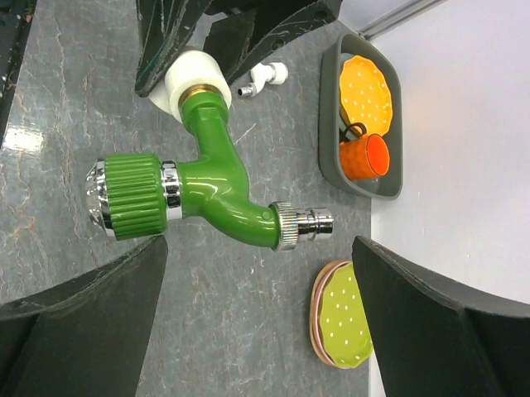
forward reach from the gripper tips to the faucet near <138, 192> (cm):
0.8
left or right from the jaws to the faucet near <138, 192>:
left
